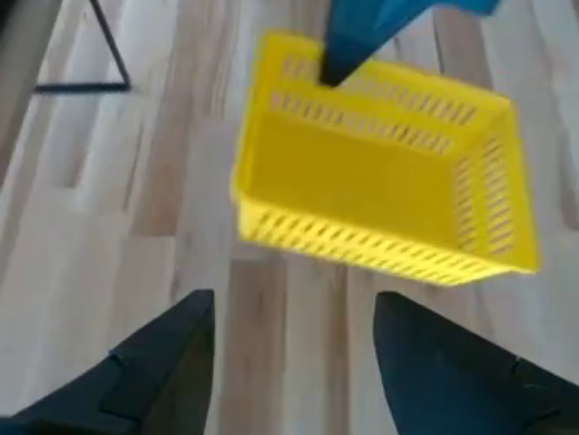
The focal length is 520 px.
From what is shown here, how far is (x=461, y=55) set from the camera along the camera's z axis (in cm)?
49.7

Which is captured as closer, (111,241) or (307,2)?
(111,241)

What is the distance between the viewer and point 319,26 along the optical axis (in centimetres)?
51.7

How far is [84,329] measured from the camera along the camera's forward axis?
1.224ft

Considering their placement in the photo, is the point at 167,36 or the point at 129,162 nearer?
the point at 129,162

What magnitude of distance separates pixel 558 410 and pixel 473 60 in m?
0.483

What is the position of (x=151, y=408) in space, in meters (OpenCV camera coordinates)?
(-0.016, 0.022, 0.059)

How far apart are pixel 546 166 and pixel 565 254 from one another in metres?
0.079

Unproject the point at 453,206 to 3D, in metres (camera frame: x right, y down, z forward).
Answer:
(0.096, -0.006, 0.312)

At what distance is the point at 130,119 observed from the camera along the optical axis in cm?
46.6

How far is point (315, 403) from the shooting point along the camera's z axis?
1.142 feet

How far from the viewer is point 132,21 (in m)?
0.527

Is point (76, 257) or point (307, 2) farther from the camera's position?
point (307, 2)

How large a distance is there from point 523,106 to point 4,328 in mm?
463

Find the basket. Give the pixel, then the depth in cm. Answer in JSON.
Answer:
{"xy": [382, 174], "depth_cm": 31.0}

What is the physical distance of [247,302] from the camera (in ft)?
1.255

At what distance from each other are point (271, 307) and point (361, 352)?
71 mm

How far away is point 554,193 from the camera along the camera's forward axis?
42.2 centimetres
